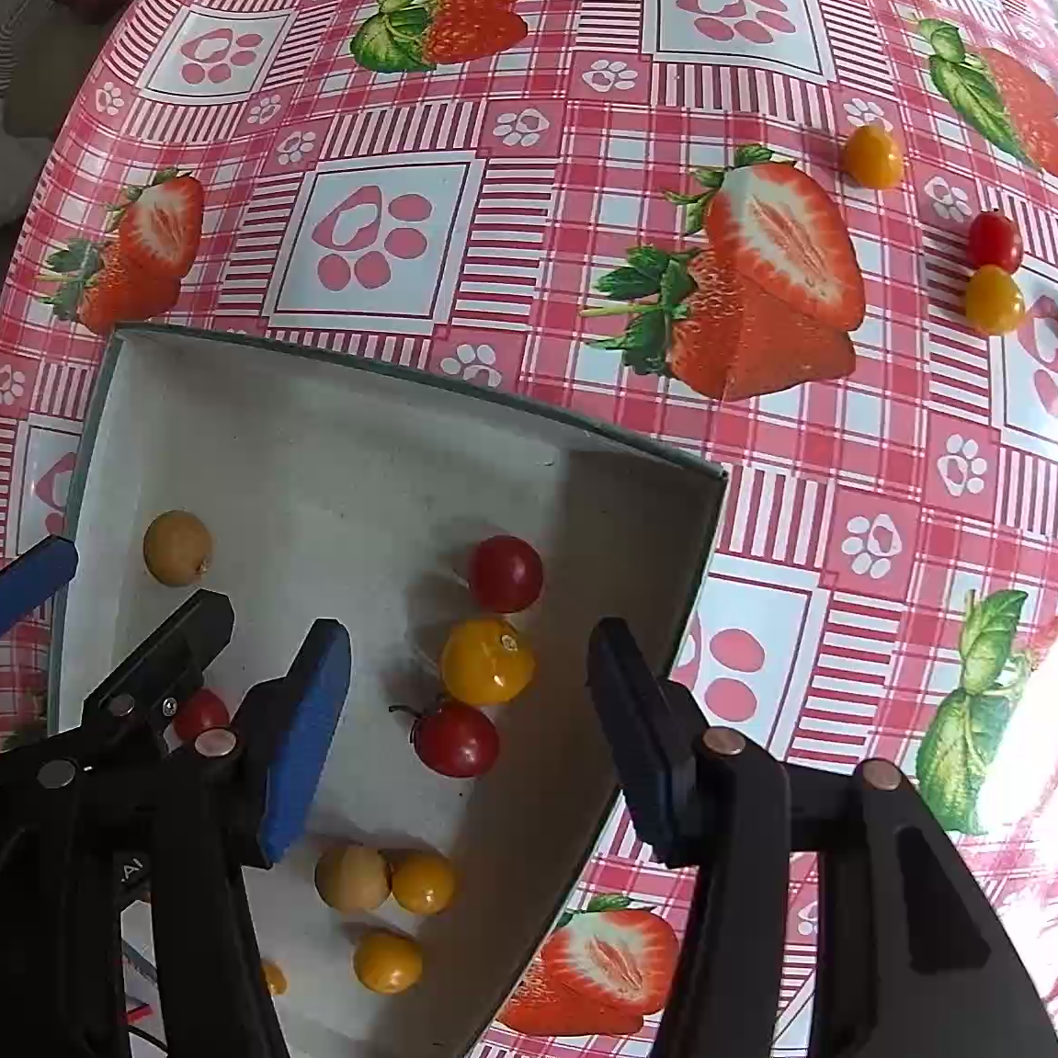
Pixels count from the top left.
Moving from the red cherry tomato at (504, 562) to the brown-yellow round fruit at (176, 541), does the horizontal pixel coordinate increase?
no
If the robot pushed the red cherry tomato at (504, 562) sideways toward the brown-yellow round fruit at (176, 541), would it push to the right or left, as seen by the camera?
left
